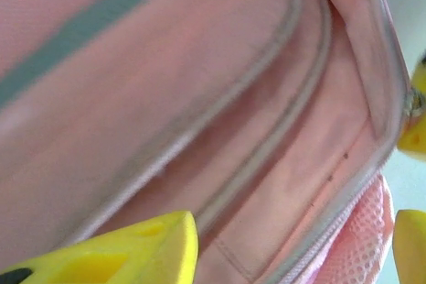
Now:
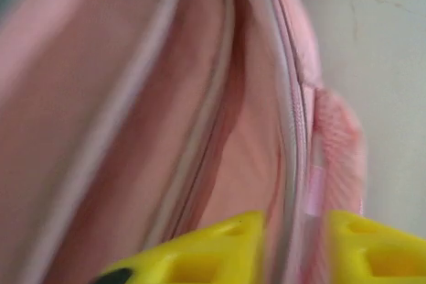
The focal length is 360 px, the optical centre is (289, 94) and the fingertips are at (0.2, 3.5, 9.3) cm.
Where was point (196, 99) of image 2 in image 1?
[264, 131]
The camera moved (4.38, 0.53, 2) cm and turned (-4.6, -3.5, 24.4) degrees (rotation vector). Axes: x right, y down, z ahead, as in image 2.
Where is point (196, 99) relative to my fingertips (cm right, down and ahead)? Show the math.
In image 1: (264, 131)
Lens distortion: small
Corrected for the turn = (264, 131) rotated by (4.6, 3.5, -24.4) degrees = (297, 105)
Parallax in x = 297 - 196 = 101 px
Pixels from centre = 297 - 289 = 8 px
Depth = (focal length * move right - pixels from centre * move ahead) / parallax = (360 * 4.38 - 8 * 2) / 101 = (1576.8 - 16) / 101 = 1560.8 / 101 = 15.5 cm
Right of the camera = (x - centre x) * depth / focal length = (196 - 289) * 15.5 / 360 = -4.0 cm
Down from the camera = (y - centre y) * depth / focal length = (99 - 94) * 15.5 / 360 = 0.2 cm
Offset = (right, down, depth) - fingertips = (-4.0, 0.2, 15.5) - (0.2, 3.5, 9.3) = (-4.2, -3.3, 6.2) cm
If I closed now, would that point be between the fingertips? no
